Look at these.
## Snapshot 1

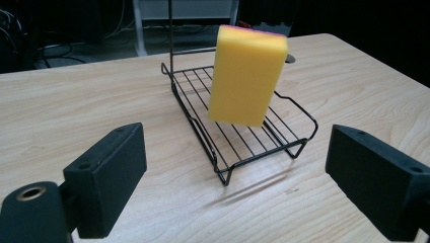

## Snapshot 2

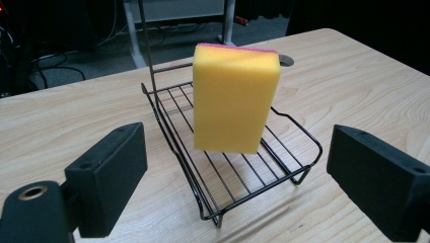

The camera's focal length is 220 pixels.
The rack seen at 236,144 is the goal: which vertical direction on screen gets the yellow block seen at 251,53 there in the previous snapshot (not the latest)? down
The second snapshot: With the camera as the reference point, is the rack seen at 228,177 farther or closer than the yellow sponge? farther
